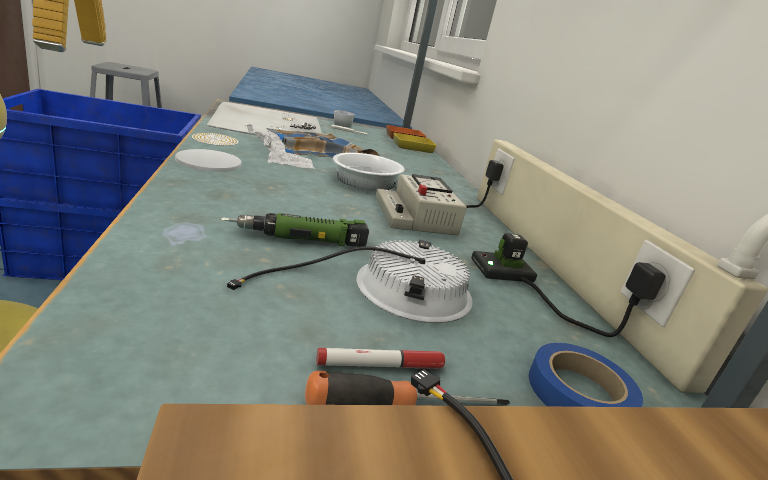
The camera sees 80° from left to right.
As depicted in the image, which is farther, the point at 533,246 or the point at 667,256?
the point at 533,246

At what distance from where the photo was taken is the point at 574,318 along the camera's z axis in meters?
0.66

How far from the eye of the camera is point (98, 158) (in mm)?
1573

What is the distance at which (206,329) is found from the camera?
474 mm

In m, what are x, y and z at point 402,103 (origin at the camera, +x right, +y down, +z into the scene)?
(0.088, -0.650, 2.170)

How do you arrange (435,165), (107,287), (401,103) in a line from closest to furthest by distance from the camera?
(107,287) < (435,165) < (401,103)

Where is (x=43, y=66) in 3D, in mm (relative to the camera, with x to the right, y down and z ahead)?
(-1982, -1010, 2653)

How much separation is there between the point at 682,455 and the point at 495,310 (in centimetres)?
38.4

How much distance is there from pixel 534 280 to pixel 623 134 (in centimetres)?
29.8

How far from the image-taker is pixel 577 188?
2.483ft

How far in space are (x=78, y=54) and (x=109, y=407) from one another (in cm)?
303.2

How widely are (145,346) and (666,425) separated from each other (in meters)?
0.43

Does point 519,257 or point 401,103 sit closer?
point 519,257

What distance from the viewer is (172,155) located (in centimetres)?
95.9

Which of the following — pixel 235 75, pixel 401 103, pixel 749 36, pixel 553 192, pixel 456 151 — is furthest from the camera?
pixel 235 75

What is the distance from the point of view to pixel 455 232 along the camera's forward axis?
0.86 metres

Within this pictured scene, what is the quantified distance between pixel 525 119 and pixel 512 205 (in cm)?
26.4

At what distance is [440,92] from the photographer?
1.68 meters

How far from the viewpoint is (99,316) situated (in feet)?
1.51

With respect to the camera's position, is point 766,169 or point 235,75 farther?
point 235,75

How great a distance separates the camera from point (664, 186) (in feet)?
2.25

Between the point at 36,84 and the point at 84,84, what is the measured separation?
0.823ft

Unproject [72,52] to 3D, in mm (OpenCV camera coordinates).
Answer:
(-1811, -1090, 2650)
